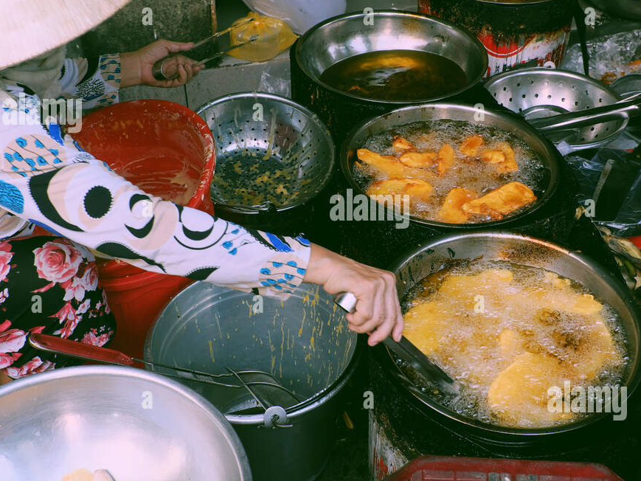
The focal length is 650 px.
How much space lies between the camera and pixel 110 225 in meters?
1.54

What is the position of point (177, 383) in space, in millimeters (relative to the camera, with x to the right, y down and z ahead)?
(-335, 336, 1567)

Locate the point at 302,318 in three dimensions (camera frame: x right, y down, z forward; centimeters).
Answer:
(-6, 28, 236)

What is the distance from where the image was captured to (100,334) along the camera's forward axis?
227 centimetres

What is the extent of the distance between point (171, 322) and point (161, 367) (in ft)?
0.83

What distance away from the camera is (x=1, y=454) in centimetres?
163

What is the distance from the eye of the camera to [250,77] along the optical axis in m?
3.53

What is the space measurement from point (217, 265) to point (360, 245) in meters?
0.67

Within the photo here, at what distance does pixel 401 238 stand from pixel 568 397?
688 millimetres

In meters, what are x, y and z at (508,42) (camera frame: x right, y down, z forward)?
(0.85, -0.90, 2.91)

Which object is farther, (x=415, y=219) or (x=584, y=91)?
(x=584, y=91)

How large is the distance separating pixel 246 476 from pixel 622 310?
114 cm

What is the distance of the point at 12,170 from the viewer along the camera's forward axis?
4.94 ft

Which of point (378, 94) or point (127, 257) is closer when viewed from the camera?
point (127, 257)

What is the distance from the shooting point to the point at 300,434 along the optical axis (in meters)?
2.05

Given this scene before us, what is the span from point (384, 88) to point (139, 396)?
1.66 meters

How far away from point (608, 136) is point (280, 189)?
142cm

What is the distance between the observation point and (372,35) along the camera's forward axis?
3.07 metres

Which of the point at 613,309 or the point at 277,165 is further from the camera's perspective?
the point at 277,165

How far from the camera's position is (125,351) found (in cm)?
251

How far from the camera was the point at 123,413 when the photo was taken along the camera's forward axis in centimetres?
167

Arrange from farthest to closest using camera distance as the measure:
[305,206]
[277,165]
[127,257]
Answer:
[277,165], [305,206], [127,257]

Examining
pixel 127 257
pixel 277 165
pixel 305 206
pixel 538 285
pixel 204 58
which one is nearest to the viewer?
pixel 127 257
